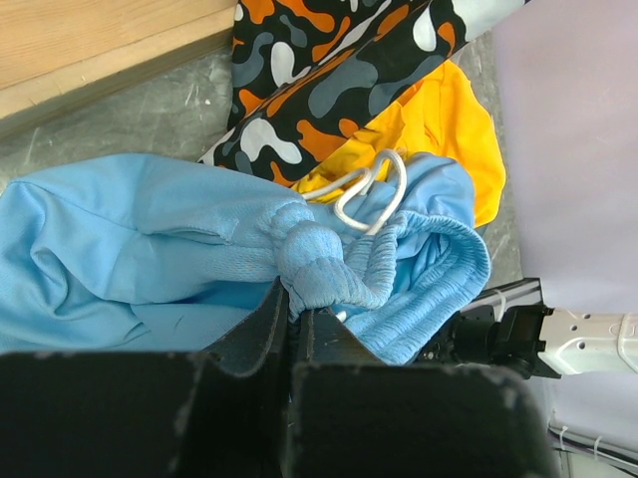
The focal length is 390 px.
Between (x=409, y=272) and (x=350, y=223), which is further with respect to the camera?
(x=409, y=272)

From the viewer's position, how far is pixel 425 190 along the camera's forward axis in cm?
33.0

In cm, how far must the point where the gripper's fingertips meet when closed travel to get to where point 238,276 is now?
4.2

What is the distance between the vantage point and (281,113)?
0.820 feet

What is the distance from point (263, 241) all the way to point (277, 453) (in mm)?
99

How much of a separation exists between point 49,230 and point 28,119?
0.08 metres

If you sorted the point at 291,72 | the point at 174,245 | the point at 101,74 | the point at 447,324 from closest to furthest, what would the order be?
1. the point at 174,245
2. the point at 101,74
3. the point at 291,72
4. the point at 447,324

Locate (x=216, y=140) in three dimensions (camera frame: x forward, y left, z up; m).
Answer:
(0.384, 0.099, 0.099)

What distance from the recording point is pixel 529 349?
0.45 meters

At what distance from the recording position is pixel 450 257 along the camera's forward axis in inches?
11.21

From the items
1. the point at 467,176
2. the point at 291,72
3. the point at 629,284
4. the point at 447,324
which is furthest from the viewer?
the point at 629,284

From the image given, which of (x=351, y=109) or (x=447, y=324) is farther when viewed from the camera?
(x=447, y=324)

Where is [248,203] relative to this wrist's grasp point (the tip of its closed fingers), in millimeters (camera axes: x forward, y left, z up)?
(29, 25, 35)

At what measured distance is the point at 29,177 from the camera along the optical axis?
0.27 m

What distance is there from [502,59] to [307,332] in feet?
2.82

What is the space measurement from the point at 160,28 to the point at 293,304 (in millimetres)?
351

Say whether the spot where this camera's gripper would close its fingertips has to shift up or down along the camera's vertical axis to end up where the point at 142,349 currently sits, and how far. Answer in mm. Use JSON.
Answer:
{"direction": "down", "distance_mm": 64}

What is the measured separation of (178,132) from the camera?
0.36 m

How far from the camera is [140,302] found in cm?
27.6

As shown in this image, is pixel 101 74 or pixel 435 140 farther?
pixel 435 140

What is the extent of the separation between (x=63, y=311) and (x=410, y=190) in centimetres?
28.3

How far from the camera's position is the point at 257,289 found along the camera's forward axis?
0.644 ft

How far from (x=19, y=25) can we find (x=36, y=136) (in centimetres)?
8.3

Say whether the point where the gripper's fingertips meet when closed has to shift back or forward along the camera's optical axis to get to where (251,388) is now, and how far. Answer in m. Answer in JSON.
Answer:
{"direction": "back", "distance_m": 0.102}

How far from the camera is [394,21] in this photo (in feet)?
0.68

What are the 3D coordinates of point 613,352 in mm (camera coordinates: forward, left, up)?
(382, -293, -110)

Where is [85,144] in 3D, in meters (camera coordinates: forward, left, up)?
(0.315, 0.189, 0.079)
